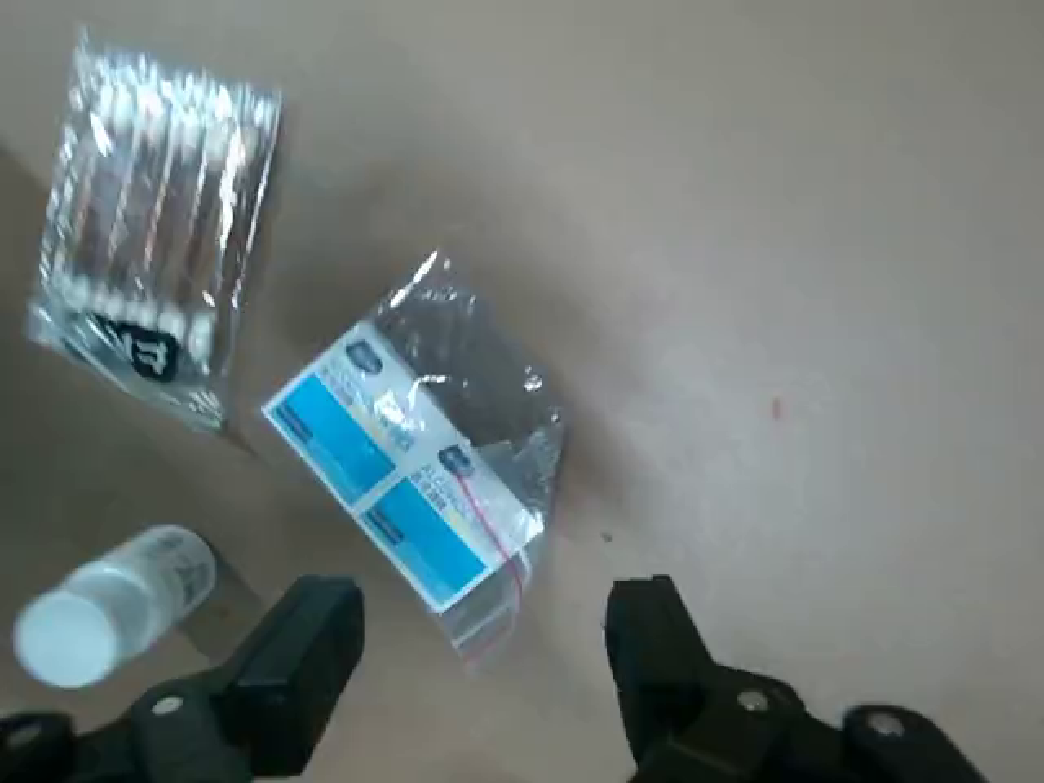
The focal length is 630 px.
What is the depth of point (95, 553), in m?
0.252
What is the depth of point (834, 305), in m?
0.239
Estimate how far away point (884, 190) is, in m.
0.233
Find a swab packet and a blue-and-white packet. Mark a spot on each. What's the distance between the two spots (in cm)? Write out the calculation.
Swab packet: at (154, 221), depth ≈ 23.5 cm
Blue-and-white packet: at (429, 464), depth ≈ 24.6 cm
Difference across the image ≈ 13.8 cm
Depth difference = 24.6 - 23.5 = 1.1 cm
Straight-line distance = √(difference across the image² + depth difference²) = √(13.8² + 1.1²) = 13.8 cm
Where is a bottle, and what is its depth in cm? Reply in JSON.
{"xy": [106, 607], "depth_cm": 19.4}
